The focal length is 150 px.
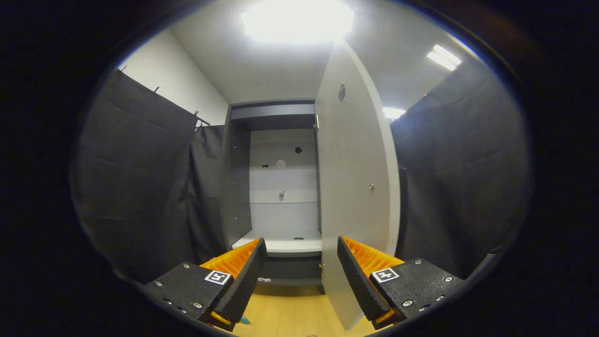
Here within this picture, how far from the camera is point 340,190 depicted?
0.919 feet

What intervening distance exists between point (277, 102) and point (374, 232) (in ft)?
1.965

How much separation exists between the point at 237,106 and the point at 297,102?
0.251 m

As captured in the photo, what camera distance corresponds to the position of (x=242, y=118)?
0.551 m

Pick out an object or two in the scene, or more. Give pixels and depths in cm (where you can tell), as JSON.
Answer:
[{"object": "white bottom shelf", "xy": [286, 244], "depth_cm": 50.5}, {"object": "tall grey cabinet", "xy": [276, 187], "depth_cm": 75.1}, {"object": "bright ceiling light", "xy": [297, 20]}, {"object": "light wooden floor", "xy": [290, 313]}]

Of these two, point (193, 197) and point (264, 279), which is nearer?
point (264, 279)

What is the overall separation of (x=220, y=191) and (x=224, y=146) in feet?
0.575

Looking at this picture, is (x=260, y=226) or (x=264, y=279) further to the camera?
(x=260, y=226)

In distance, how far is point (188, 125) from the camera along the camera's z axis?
3.680 feet

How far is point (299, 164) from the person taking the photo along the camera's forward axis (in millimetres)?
783

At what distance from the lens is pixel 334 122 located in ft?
1.013

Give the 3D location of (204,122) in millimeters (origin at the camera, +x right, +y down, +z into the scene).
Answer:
(-1073, -603, 1428)

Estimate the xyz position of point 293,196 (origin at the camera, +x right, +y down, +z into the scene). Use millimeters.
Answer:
(-29, 156, 741)

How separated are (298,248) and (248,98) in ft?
9.505

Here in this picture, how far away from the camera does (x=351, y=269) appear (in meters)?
0.090

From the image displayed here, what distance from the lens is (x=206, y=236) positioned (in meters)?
0.867

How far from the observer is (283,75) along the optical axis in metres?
1.918

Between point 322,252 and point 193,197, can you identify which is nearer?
point 322,252
